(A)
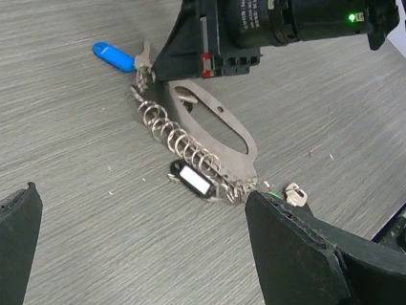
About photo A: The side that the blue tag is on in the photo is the left.
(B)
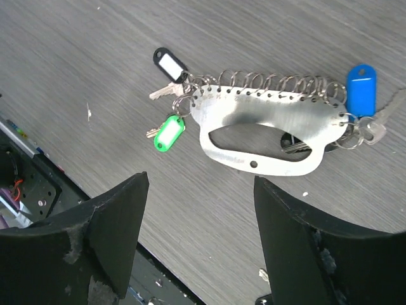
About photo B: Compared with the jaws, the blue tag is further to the right in the image.
